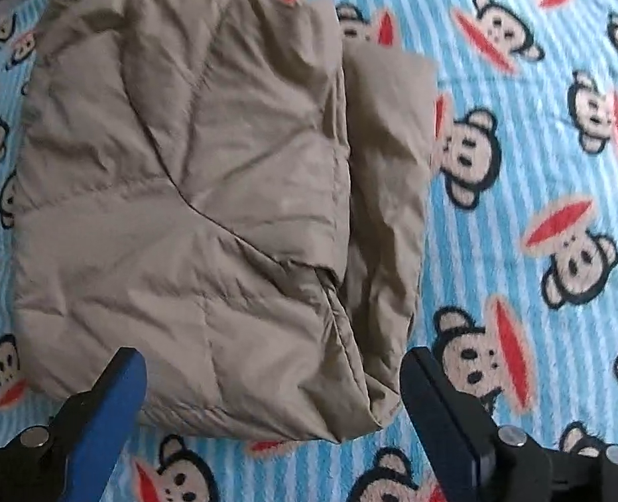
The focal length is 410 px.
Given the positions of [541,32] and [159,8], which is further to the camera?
[541,32]

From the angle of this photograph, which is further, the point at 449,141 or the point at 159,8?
the point at 449,141

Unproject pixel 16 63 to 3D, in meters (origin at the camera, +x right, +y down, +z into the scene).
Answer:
(-0.410, -0.269, 0.421)

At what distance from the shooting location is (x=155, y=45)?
0.689 feet

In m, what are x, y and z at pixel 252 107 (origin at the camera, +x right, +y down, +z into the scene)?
(-0.031, -0.082, 0.220)

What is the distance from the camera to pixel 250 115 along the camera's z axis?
22.0cm

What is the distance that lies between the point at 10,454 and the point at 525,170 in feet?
1.091

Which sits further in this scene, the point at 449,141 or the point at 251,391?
the point at 449,141

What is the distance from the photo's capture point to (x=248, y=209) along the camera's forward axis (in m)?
0.216

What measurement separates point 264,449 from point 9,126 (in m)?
0.480

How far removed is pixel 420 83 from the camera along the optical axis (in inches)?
10.83

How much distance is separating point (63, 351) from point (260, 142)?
0.579 feet

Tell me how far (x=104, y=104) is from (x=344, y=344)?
20.8cm

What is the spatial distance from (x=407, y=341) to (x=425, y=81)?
18.9 centimetres

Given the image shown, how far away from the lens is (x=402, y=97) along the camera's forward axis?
0.268 meters

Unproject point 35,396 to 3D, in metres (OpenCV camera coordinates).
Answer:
(-0.261, 0.144, 0.310)

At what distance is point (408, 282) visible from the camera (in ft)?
0.822

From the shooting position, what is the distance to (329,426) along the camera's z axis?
0.733 ft

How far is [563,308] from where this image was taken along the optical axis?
0.254m

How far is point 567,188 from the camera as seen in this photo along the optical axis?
270 millimetres

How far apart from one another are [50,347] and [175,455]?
5.03 inches
